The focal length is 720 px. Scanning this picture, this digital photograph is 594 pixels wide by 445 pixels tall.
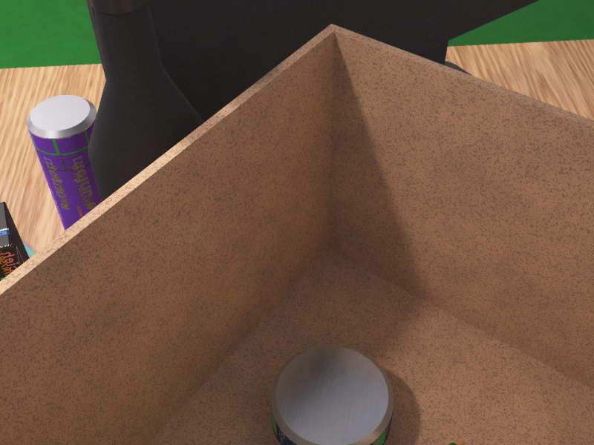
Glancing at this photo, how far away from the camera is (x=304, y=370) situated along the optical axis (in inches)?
19.92

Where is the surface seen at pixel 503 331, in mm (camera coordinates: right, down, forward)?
(159, 84, 553)

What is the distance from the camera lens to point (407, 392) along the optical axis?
1.746 ft

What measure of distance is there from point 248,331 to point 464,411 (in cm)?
17.3

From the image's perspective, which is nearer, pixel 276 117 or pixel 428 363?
pixel 276 117

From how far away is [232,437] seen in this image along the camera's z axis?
1.671ft

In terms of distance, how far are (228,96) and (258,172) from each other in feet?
0.331

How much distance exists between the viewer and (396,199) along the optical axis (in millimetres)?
535

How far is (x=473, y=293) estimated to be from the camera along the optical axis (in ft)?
1.796

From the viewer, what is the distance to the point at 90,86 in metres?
0.806

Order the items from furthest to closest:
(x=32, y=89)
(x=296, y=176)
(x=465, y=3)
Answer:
1. (x=32, y=89)
2. (x=465, y=3)
3. (x=296, y=176)

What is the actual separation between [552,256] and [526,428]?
0.422 feet

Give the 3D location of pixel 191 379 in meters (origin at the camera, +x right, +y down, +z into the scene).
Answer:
(-0.076, 0.113, 0.519)

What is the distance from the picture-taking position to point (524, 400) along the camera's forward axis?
0.526 meters

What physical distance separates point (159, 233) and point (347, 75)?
175 millimetres

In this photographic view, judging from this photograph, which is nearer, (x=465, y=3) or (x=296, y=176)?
(x=296, y=176)

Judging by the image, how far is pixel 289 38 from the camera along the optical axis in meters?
0.546
